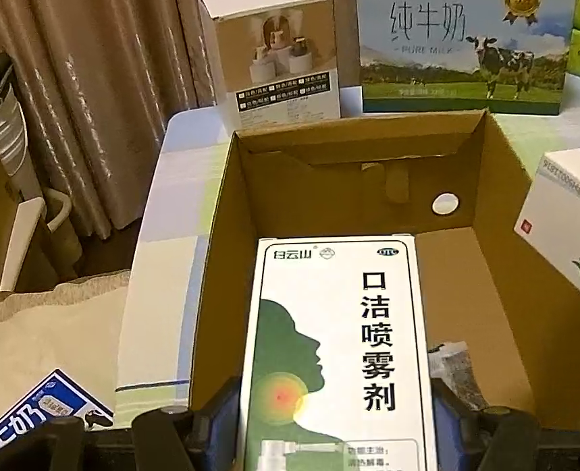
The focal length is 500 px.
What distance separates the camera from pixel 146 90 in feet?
4.952

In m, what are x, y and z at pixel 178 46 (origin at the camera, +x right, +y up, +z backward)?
(-0.340, 0.567, -1.413)

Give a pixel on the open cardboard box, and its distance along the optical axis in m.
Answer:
(506, 268), 0.381 m

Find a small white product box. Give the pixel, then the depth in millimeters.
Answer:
(270,46), 522 millimeters

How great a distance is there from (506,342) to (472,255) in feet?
0.327

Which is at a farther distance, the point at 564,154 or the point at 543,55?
the point at 543,55

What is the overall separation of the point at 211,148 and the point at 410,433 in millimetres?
551

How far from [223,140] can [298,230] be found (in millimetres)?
228

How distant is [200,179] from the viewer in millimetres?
586

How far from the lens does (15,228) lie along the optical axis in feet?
3.876

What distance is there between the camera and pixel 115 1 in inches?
51.82

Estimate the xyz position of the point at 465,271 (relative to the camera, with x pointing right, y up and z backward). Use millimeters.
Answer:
(156, -31, -429)

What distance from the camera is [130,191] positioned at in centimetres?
172.1

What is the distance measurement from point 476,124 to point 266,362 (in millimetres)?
320

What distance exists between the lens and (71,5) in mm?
1285

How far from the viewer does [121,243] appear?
1733 mm

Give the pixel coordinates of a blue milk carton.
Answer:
[462,33]

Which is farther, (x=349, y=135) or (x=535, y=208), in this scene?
(x=349, y=135)

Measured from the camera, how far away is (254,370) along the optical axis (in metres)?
0.142
